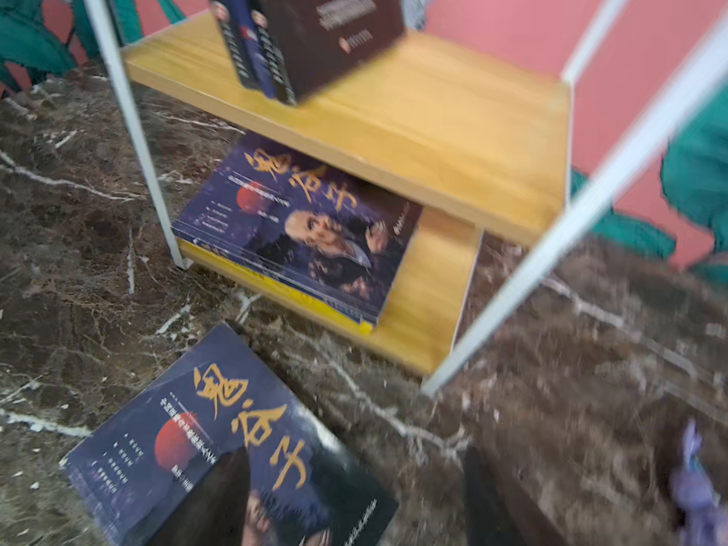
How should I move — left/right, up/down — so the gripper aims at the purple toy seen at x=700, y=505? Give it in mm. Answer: Right 289 millimetres, down 214 millimetres.
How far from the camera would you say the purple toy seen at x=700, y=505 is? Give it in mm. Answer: 299 millimetres.
